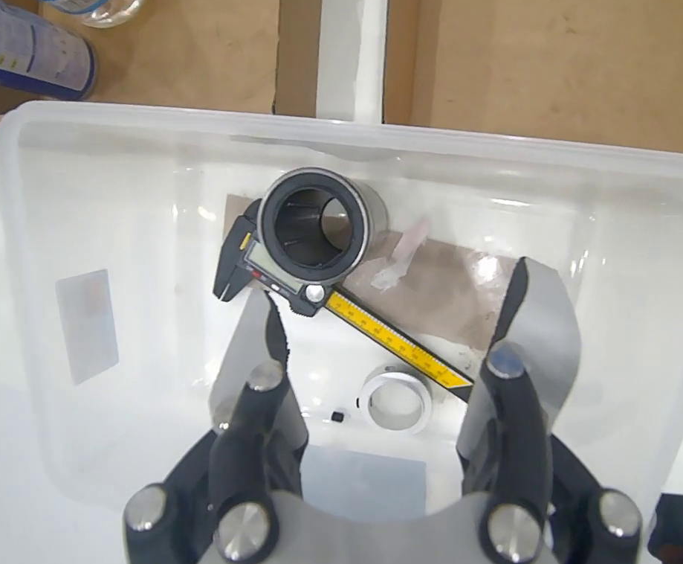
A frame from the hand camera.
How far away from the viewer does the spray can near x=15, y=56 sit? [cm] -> ~19.3 centimetres
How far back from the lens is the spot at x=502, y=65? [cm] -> ~18.6 centimetres
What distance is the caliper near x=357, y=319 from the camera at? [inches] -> ~9.0 inches
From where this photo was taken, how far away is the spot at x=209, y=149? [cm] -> ~23.5 centimetres
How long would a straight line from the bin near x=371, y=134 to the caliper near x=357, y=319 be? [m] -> ~0.131 metres
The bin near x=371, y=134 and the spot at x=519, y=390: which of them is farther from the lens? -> the bin near x=371, y=134
